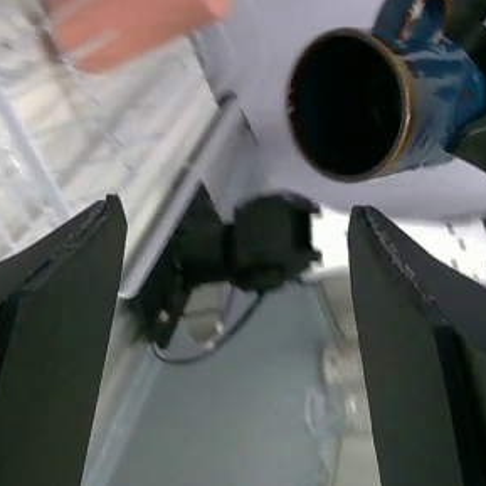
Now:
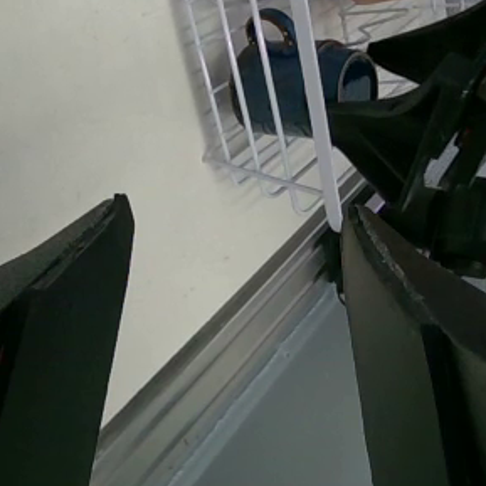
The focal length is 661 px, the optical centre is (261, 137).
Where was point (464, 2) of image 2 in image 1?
[211, 44]
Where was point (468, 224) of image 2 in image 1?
[257, 248]
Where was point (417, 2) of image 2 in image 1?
[163, 56]
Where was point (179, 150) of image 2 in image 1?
out of view
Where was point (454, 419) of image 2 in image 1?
on the gripper
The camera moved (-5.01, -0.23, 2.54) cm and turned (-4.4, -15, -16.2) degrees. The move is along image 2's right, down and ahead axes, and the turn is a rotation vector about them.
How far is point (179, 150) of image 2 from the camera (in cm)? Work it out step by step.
In image 1: out of view, so can't triangulate
Depth ≈ 43.9 cm
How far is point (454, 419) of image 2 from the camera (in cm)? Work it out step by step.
In image 1: it moves with the camera, so can't triangulate
Depth ≈ 6.3 cm
